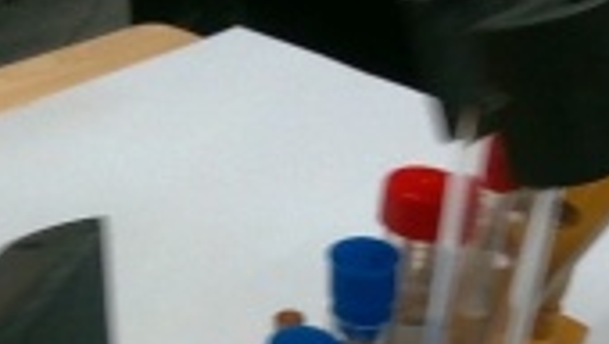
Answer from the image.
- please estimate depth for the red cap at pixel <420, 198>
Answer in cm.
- 18.2 cm
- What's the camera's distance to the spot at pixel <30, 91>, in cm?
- 55.5 cm
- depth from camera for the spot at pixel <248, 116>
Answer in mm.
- 505 mm
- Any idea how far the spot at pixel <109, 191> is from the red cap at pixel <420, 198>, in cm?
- 27.2 cm
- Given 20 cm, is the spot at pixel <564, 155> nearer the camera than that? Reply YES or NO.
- YES
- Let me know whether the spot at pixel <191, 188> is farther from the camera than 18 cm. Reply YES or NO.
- YES
